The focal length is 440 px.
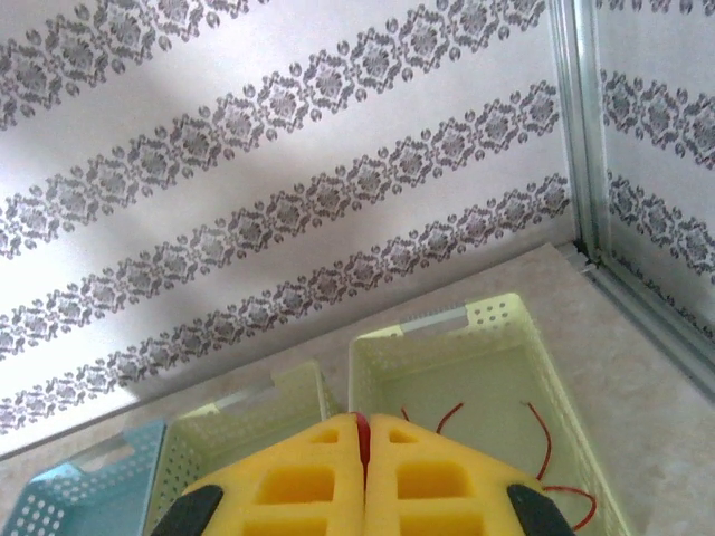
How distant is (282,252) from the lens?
2.081ft

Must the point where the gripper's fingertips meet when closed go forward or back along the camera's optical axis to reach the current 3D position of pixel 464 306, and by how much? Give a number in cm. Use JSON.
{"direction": "forward", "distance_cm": 41.8}

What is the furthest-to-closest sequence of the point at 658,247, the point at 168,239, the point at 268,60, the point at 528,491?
the point at 168,239 > the point at 658,247 > the point at 268,60 > the point at 528,491

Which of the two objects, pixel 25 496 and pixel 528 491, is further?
pixel 25 496

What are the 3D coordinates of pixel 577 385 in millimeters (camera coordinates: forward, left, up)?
(473, -238, -122)

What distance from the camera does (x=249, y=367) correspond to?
708 millimetres

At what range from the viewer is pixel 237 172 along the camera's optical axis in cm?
56.4

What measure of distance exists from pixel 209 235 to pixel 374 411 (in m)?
0.324

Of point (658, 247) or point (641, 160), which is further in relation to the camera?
point (658, 247)

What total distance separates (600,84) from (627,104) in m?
0.050

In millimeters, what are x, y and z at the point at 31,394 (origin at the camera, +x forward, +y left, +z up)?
(716, 537, -201)

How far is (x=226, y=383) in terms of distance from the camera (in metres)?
0.698

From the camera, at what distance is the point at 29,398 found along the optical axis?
28.35 inches

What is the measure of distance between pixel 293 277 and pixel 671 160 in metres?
0.486

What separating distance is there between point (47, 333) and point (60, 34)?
42.6cm

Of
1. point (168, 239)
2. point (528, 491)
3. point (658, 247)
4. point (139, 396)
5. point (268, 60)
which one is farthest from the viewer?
point (139, 396)

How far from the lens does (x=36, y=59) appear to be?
469mm

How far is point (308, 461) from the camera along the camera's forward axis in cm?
7.1

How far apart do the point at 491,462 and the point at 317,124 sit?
0.523 meters

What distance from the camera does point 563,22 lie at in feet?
1.619

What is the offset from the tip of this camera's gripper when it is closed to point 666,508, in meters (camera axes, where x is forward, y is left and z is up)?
(0.269, -0.257, -0.161)

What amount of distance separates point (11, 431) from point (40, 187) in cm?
48.3

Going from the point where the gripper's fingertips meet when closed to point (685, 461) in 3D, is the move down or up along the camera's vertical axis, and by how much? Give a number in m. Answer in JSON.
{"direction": "down", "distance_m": 0.131}

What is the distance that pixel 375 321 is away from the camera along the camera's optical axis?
67.6 centimetres

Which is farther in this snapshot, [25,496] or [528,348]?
[25,496]

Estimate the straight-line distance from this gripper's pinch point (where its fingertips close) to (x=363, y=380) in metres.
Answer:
0.433

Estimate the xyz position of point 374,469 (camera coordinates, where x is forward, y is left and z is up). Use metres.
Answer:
(0.068, -0.003, -0.031)
